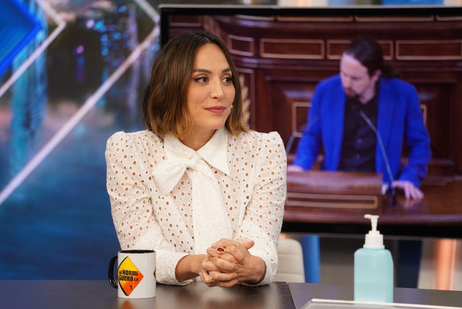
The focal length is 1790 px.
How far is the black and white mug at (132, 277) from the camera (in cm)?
318.3
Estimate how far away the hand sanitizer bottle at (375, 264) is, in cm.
307.5
